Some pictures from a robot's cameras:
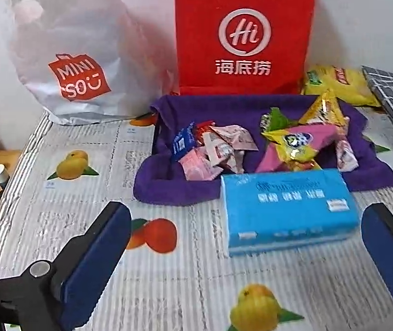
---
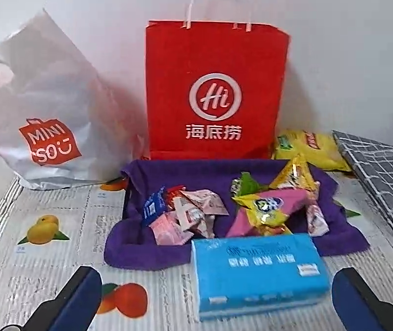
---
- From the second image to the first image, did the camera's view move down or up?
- down
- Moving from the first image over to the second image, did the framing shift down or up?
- up
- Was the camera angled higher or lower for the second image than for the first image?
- higher
